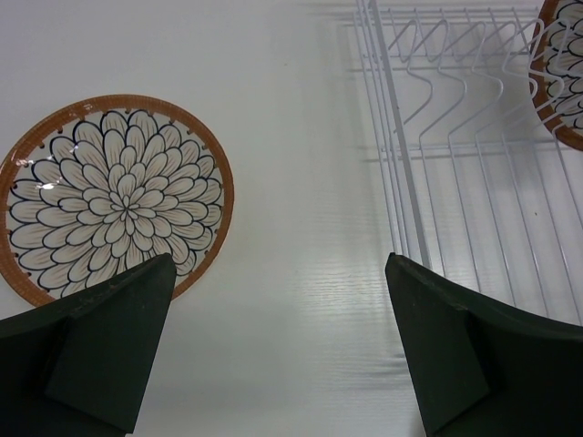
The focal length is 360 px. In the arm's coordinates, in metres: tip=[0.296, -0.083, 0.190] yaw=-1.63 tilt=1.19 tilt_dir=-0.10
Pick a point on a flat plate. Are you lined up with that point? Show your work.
Flat plate: pixel (114, 193)
Going straight down, the gripper lands at: (267, 303)
Offset right in the image ≈ -0.145 m
Offset up in the image ≈ 0.099 m
Image right, in the arm's axes = (cos(yaw), sin(yaw)) = (cos(-1.63), sin(-1.63)) = (-0.059, -0.998)
Image up, in the arm's axes = (-sin(yaw), cos(yaw)) = (0.998, -0.059)
Move = offset right × image right + offset up × image up = -0.145 × (-0.059, -0.998) + 0.099 × (0.998, -0.059) = (0.107, 0.139) m
Target = tip + move = (0.296, -0.083) + (0.107, 0.139) = (0.403, 0.056) m
Length of the move = √(0.107² + 0.139²) = 0.175 m
Lined up (within 0.02 m)? 0.175 ≥ 0.02, so no
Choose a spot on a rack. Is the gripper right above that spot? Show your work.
Rack: pixel (474, 146)
Going straight down, the gripper lands at: (267, 303)
Offset right in the image ≈ 0.221 m
Offset up in the image ≈ 0.165 m
Image right, in the arm's axes = (cos(yaw), sin(yaw)) = (cos(-1.63), sin(-1.63)) = (-0.059, -0.998)
Image up, in the arm's axes = (-sin(yaw), cos(yaw)) = (0.998, -0.059)
Move = offset right × image right + offset up × image up = 0.221 × (-0.059, -0.998) + 0.165 × (0.998, -0.059) = (0.152, -0.230) m
Target = tip + move = (0.296, -0.083) + (0.152, -0.230) = (0.448, -0.313) m
Length of the move = √(0.152² + (-0.230)²) = 0.276 m
Lined up (within 0.02 m)? 0.276 ≥ 0.02, so no
